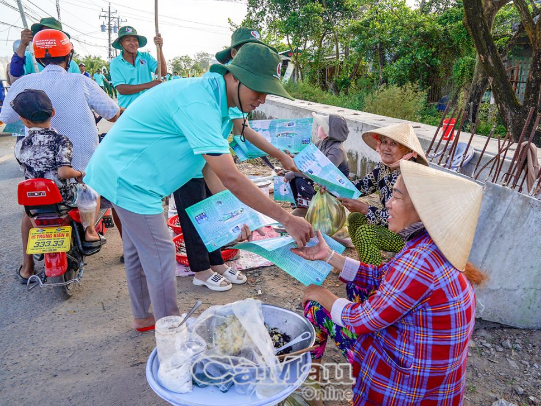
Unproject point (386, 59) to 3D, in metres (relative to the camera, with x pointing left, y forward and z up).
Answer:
(-3.77, 12.65, 4.65)

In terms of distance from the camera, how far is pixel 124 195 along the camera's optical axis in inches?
83.6

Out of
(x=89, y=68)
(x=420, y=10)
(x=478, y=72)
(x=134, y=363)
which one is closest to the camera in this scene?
(x=134, y=363)

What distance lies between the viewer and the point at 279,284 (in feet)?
11.5

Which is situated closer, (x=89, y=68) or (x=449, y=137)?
(x=449, y=137)

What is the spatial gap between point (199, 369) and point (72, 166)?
2593 mm

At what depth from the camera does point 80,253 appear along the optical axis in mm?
3366

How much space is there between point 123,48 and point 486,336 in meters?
4.88

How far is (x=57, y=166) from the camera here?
3066 mm

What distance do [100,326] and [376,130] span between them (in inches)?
98.7

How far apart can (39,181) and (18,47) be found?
2822mm

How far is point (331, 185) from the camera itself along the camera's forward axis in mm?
3032

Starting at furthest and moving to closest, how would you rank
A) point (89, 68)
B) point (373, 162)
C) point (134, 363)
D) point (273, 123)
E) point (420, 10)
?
point (89, 68) > point (420, 10) > point (373, 162) > point (273, 123) > point (134, 363)

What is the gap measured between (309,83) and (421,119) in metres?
6.85

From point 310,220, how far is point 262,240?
1596 mm

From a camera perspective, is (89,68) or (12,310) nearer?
(12,310)

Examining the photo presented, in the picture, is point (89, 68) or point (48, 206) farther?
point (89, 68)

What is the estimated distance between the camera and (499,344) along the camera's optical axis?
2.67m

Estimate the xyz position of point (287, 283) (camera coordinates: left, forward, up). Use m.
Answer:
(-0.16, 3.51, -0.73)

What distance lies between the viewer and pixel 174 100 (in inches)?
76.9

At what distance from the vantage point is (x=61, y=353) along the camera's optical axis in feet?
8.52

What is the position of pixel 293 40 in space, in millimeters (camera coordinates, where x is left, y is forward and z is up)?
(-946, 16119, 6696)

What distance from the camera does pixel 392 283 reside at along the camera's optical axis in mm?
1490
